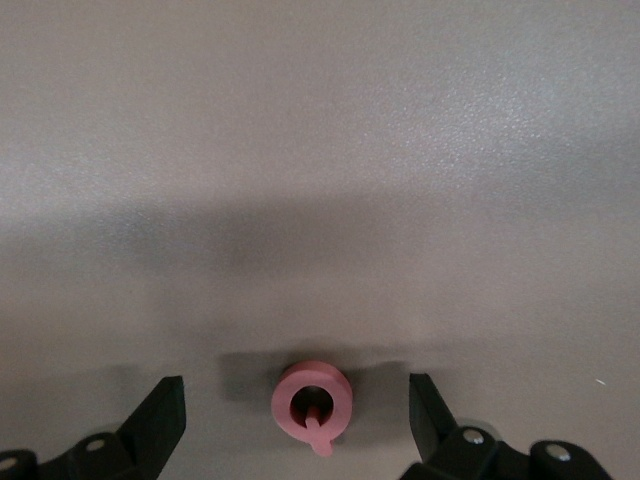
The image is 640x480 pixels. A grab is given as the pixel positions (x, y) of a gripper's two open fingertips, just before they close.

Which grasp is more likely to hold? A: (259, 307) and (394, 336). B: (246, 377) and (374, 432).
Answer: B

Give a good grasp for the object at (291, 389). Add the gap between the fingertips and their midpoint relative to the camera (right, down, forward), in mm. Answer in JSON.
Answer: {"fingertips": [[248, 387], [377, 412]], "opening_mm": 55, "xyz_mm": [-4, 66, 161]}

